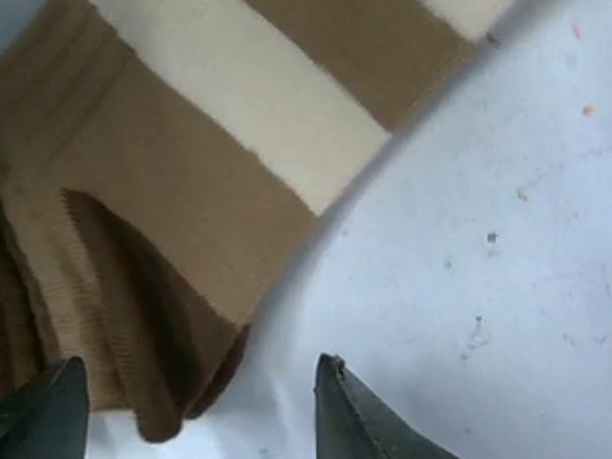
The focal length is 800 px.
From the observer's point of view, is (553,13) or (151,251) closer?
(553,13)

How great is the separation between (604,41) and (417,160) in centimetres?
3.6

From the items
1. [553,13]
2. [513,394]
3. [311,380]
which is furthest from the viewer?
[311,380]

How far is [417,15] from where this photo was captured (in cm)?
13.4

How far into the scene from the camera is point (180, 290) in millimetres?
173

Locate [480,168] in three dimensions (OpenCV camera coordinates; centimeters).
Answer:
(3.0, -1.1, 14.5)

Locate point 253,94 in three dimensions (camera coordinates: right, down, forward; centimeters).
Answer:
(-1.0, -2.5, 15.4)

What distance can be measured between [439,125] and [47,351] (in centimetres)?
10.4

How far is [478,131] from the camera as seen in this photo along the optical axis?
0.144 meters

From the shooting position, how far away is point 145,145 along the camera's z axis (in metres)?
0.167

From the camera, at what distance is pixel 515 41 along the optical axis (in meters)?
0.137

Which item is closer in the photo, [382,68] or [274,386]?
[382,68]

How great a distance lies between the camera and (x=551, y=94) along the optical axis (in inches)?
5.38

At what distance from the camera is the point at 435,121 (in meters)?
0.147

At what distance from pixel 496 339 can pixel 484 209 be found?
0.99 inches

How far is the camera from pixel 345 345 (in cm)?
16.8

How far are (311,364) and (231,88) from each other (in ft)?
0.200

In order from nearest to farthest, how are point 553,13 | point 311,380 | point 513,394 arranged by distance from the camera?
point 553,13, point 513,394, point 311,380

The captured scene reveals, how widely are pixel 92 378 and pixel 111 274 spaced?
0.024 meters

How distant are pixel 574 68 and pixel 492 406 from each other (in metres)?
0.064

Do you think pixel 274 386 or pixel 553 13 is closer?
pixel 553 13

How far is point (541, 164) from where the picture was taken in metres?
0.140

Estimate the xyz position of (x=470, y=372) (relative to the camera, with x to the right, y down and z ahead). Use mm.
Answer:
(31, 28, 157)
